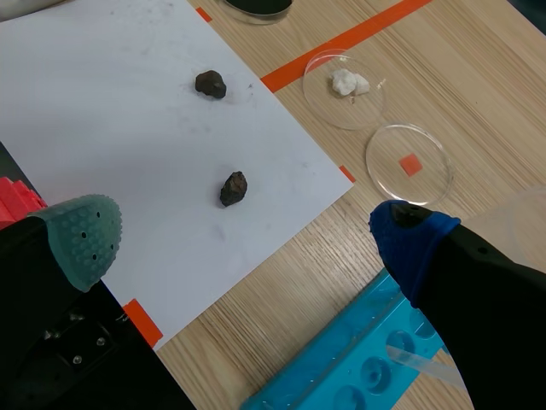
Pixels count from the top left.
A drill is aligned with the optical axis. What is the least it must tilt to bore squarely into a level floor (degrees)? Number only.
22
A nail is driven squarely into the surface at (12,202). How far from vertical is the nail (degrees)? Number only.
7
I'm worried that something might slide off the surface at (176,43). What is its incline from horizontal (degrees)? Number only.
0
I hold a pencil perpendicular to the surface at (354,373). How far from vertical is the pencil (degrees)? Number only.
5
